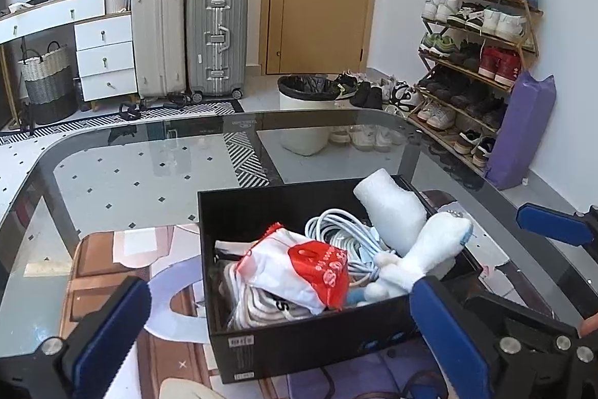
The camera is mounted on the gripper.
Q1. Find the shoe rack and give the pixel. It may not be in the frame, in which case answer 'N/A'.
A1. <472, 52>

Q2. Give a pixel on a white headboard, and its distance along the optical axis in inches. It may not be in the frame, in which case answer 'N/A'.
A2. N/A

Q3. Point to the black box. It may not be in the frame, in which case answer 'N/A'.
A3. <293, 338>

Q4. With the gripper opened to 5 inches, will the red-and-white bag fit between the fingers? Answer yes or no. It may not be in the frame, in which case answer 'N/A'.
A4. yes

